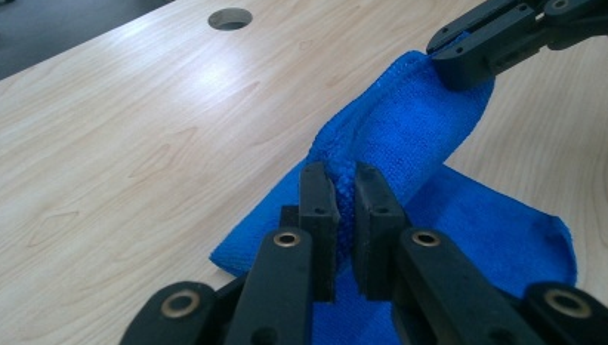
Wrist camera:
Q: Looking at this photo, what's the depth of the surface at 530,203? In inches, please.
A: 8.4 in.
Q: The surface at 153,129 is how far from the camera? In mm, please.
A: 255 mm.
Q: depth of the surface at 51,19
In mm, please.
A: 1456 mm.
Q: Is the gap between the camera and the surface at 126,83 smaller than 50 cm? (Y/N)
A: Y.
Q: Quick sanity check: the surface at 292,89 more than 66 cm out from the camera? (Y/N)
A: N.
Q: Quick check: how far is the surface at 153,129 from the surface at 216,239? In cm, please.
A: 11.5 cm.
